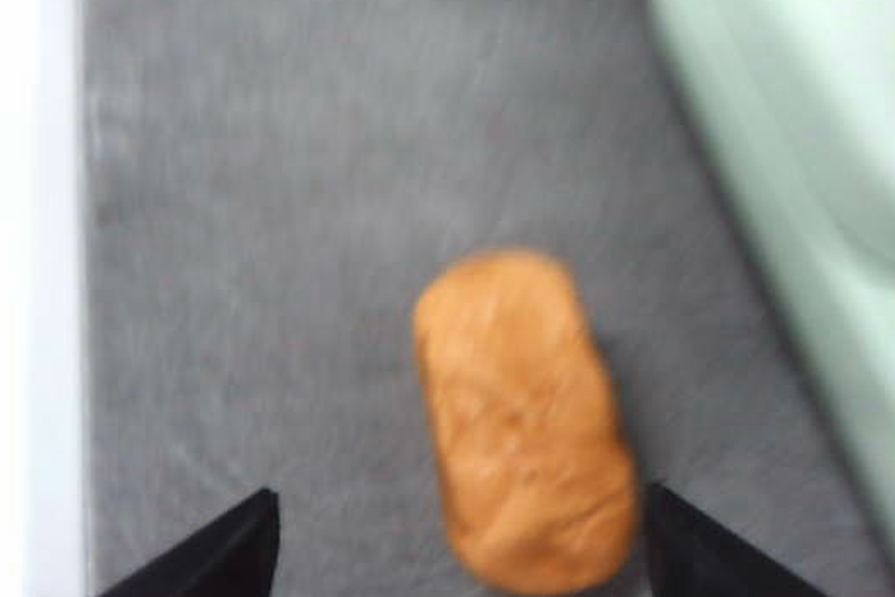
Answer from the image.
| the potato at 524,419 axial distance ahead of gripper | 5.8 cm |
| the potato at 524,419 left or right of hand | Right |
